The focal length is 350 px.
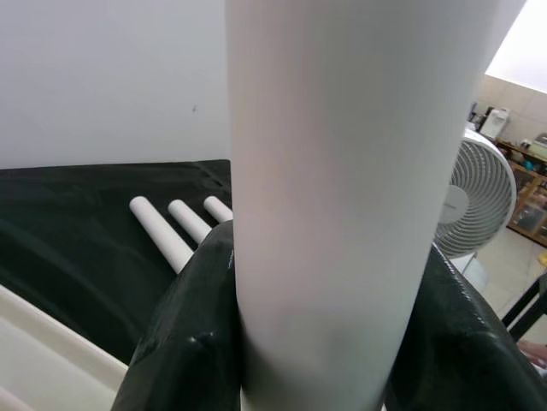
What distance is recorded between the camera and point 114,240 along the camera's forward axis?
42.5 cm

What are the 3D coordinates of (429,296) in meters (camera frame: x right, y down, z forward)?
(0.026, 0.016, 0.060)

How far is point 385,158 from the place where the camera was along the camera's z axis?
0.054 m

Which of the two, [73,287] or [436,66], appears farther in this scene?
[73,287]

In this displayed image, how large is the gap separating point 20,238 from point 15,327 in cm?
14.7

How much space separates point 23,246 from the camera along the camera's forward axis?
0.366m

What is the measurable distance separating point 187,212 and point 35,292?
215 millimetres

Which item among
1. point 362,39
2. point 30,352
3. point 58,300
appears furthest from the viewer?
point 58,300

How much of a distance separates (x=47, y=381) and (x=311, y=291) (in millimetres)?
273

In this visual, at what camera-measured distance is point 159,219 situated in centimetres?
46.7

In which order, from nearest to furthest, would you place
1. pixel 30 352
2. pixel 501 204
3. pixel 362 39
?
pixel 362 39 < pixel 30 352 < pixel 501 204

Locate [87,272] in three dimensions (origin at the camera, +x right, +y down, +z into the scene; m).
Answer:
(-0.199, 0.071, 0.364)

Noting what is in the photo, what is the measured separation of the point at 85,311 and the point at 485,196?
54.0 centimetres

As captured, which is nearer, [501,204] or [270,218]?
[270,218]

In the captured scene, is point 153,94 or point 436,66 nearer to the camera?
point 436,66

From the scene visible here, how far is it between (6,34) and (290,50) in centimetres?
50.7

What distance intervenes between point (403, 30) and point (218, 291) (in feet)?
0.160

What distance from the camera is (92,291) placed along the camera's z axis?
346 mm

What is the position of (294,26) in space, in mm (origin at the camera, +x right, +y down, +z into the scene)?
(2, -25, 48)

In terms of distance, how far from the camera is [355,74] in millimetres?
48

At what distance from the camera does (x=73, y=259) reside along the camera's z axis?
37.4cm

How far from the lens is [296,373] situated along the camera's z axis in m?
0.059

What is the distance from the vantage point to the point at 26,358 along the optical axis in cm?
24.9
